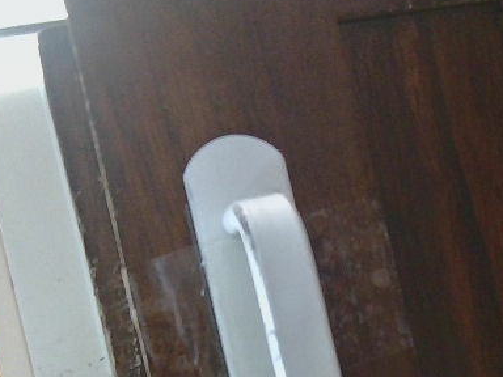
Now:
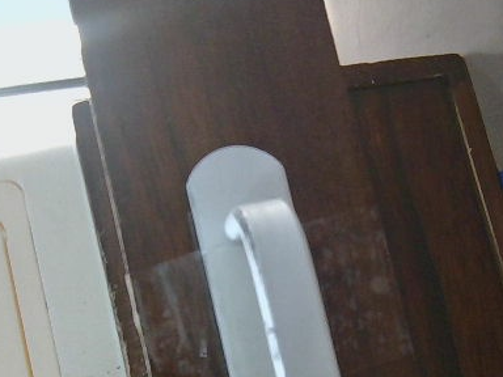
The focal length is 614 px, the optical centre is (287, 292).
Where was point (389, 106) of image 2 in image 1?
[430, 36]
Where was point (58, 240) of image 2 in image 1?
[25, 203]
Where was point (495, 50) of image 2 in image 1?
out of view
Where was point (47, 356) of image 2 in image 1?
[15, 346]
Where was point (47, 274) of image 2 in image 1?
[13, 245]
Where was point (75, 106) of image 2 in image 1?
[41, 35]
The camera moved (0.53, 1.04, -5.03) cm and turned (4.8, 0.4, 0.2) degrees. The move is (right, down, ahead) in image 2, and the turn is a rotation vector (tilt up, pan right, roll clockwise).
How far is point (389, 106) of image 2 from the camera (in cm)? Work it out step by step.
In image 1: (430, 36)
Lens distortion: small
With the camera's turn undone = (430, 36) rotated by (-4.8, -0.4, -0.2) degrees = (420, 94)
Shift in x = 420 - 389 = 31 px
Pixels from centre = 420 - 287 = 133 px
Depth = (focal length · move right - pixels from centre · move ahead) / shift = (614 · 0.53 - 133 · (-5.03)) / 31 = (325.42 - (-668.99)) / 31 = 994.41 / 31 = 32.1 cm
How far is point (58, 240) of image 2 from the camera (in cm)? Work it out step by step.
In image 1: (25, 203)
Lens distortion: small
With the camera's turn undone = (25, 203) rotated by (-4.8, -0.4, -0.2) degrees = (22, 256)
Shift in x = 22 - 58 = -36 px
Pixels from centre = 22 - 287 = -265 px
Depth = (focal length · move right - pixels from centre · move ahead) / shift = (614 · 0.53 - (-265) · (-5.03)) / (-36) = (325.42 - 1332.95) / (-36) = -1007.53 / (-36) = 28.0 cm
